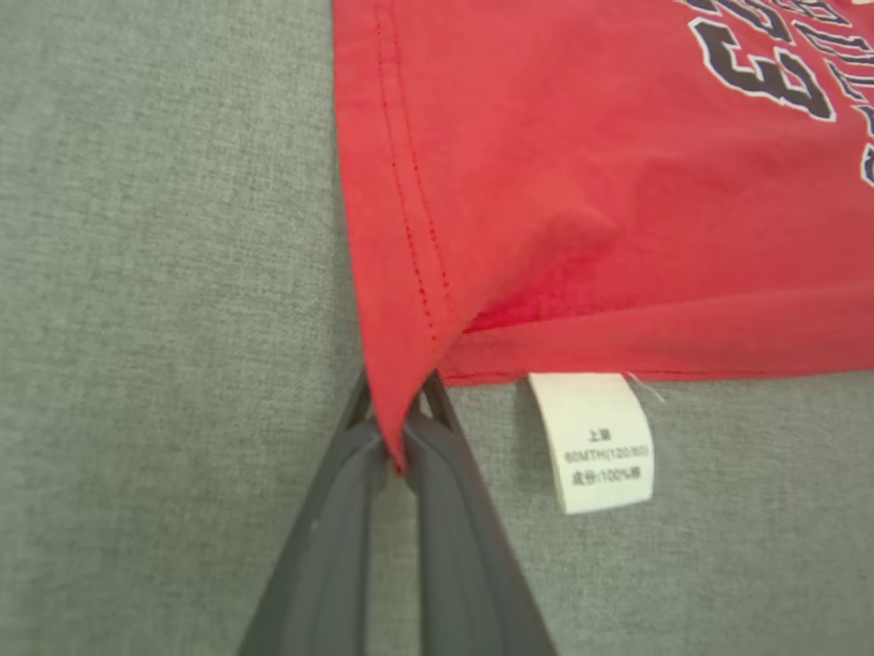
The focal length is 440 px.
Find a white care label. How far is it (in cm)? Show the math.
Pixel: (601, 443)
Edges: (581, 374), (615, 507)
Span in pixels = sqrt((615 - 581)**2 + (507 - 374)**2) = 137 px
Real span ~ 2.9 cm
Depth = focal length * real span / span in pixels = 440 * 2.9 / 137 = 9.3 cm
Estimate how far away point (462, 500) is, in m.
0.064
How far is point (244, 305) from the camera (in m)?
0.092
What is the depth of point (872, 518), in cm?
12.0
